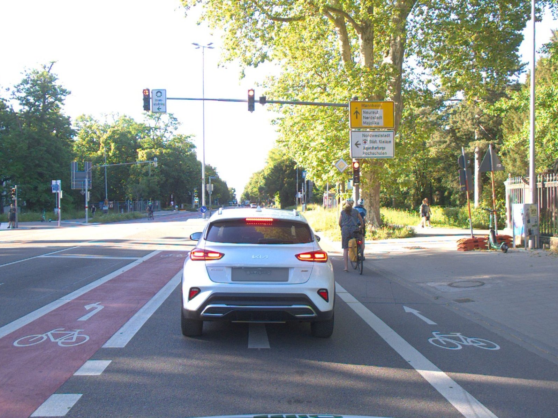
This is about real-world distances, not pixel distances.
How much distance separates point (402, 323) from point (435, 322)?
52 centimetres

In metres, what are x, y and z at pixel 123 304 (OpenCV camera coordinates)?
(-2.41, 1.41, 8.71)

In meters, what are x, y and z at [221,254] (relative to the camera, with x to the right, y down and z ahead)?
(-0.63, 0.48, 6.18)

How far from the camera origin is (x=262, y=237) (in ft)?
20.4

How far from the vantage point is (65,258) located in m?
15.6

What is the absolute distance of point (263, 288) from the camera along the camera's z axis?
19.8ft

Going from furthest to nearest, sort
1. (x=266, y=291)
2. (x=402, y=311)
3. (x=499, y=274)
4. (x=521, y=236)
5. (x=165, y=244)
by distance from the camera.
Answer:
1. (x=165, y=244)
2. (x=521, y=236)
3. (x=499, y=274)
4. (x=402, y=311)
5. (x=266, y=291)

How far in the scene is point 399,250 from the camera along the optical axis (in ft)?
60.5

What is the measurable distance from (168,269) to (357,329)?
7335 millimetres

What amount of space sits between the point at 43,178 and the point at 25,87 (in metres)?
9.91

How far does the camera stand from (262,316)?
6053 mm

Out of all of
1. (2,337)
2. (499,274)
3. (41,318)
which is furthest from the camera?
(499,274)

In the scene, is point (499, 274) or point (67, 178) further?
point (67, 178)

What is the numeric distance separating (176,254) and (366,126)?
30.8 feet

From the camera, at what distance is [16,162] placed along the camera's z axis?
64938 mm

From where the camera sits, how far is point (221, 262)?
612 centimetres

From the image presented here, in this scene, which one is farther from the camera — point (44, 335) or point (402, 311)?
point (402, 311)

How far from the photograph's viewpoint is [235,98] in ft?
74.3

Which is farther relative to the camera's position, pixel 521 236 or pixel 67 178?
pixel 67 178

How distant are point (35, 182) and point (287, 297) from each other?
61.7 metres

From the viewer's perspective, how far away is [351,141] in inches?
877

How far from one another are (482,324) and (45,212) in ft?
197

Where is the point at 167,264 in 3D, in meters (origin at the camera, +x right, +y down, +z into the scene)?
(-2.91, 1.37, 14.59)
